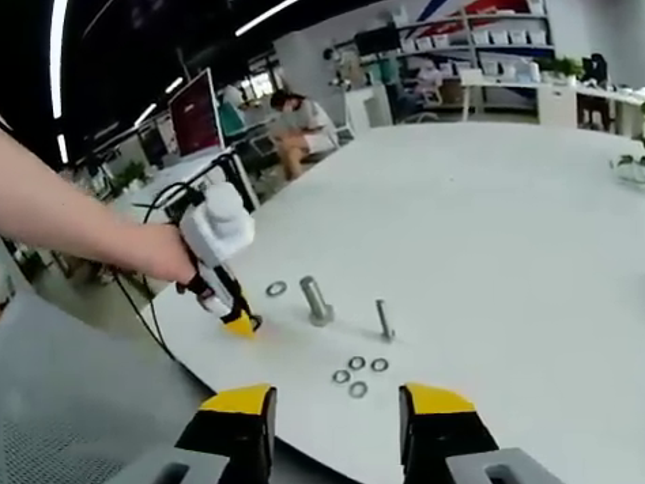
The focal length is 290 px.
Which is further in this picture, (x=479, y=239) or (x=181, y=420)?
(x=479, y=239)

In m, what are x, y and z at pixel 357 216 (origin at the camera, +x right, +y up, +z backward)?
(0.069, 0.051, -0.572)

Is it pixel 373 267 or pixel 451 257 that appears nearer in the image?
pixel 451 257

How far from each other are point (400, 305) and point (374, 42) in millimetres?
4291

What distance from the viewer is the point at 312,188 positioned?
0.786 metres

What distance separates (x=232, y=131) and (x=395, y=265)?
6.741ft

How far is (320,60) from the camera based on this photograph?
15.924 ft

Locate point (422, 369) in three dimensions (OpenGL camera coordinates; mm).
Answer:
(103, -129, -262)

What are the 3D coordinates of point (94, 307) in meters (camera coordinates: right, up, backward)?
(-2.613, -0.699, -2.468)

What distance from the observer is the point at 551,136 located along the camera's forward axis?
0.679 meters

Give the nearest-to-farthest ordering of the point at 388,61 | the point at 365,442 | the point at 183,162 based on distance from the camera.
1. the point at 365,442
2. the point at 183,162
3. the point at 388,61

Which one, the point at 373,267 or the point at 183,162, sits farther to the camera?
the point at 183,162

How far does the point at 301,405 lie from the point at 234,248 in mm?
185

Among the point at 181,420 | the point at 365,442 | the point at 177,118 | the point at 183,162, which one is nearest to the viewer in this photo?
the point at 365,442

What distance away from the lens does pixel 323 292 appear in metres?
0.413

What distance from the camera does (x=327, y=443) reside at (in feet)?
0.733

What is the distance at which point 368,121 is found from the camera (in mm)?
3743

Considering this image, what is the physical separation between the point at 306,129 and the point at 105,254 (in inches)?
98.72

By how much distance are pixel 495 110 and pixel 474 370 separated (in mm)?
5381

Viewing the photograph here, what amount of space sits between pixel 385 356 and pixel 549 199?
17.47 inches

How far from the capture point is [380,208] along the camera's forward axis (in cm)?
57.2

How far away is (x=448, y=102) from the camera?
4103mm

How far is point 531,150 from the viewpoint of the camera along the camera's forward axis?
62.5 centimetres
